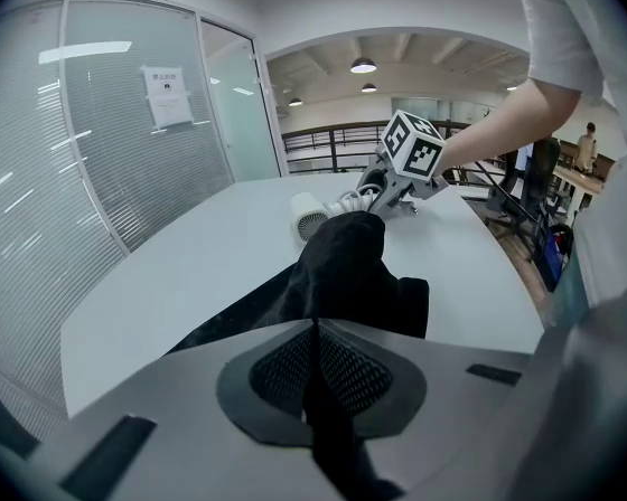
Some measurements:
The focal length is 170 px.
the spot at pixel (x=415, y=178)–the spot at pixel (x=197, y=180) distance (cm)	136.4
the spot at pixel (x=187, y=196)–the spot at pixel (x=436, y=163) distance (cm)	135.9
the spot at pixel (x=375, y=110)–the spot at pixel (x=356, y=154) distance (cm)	252.8
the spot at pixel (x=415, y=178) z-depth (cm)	22.0
